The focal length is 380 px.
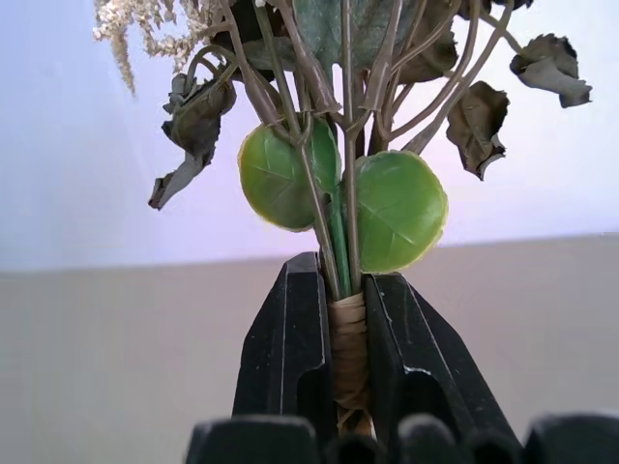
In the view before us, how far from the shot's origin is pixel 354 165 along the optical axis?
86mm

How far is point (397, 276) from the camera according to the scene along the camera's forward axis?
8.4cm

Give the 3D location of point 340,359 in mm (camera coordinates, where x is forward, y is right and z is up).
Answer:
(79, 7, -26)

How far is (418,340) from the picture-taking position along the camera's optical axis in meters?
0.066

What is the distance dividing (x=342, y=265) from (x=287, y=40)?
53 millimetres

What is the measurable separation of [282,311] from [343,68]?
0.180 feet

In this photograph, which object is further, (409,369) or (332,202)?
(332,202)

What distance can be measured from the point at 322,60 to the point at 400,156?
2.8 cm

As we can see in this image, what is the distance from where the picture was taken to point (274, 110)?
0.294 ft

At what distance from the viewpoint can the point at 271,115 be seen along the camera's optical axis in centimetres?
9.0

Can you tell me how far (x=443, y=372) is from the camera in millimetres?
62

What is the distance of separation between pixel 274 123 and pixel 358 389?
0.202ft

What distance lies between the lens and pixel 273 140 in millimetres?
89

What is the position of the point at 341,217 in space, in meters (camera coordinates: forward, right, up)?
(0.085, 0.008, 0.003)

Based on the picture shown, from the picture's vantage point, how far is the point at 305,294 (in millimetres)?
77

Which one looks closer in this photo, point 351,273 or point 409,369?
point 409,369

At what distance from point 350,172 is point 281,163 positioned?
0.016 meters

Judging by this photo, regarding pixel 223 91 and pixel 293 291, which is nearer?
pixel 293 291

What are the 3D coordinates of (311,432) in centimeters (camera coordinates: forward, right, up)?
(4.8, 0.1, -2.5)

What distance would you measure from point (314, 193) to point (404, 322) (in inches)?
1.30

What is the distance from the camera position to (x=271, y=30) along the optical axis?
88 mm
